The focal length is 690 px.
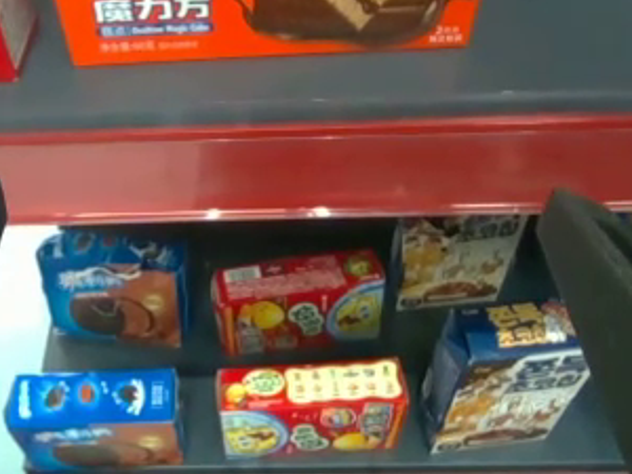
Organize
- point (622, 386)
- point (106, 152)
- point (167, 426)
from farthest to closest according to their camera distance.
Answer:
point (167, 426) > point (106, 152) > point (622, 386)

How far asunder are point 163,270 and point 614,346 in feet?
1.645

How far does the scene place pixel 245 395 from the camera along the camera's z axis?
1.773 ft

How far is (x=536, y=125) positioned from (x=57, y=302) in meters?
0.456

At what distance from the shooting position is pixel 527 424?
1.916ft

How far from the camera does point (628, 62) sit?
302 millimetres

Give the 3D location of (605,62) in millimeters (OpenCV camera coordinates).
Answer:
(115, -70, 300)

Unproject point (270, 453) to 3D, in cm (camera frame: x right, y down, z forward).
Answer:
(-3.8, 18.2, 58.7)

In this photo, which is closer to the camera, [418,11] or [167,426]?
[418,11]

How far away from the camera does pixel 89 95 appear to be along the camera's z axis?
26.9 cm

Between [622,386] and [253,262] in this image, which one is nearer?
[622,386]

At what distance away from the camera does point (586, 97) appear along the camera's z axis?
0.285 meters

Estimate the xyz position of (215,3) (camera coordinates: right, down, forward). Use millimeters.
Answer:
(-38, -89, 265)

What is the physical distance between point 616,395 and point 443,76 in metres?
0.196

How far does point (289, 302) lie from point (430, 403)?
0.139m

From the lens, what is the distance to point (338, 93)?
27.4 centimetres

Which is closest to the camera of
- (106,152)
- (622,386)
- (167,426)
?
(622,386)

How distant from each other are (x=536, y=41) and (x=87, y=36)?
0.607 ft

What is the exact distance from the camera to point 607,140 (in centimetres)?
28.6

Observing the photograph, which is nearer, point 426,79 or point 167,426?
point 426,79

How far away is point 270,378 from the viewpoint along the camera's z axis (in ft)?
1.808

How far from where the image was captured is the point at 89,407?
51.6cm

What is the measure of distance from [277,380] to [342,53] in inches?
12.69
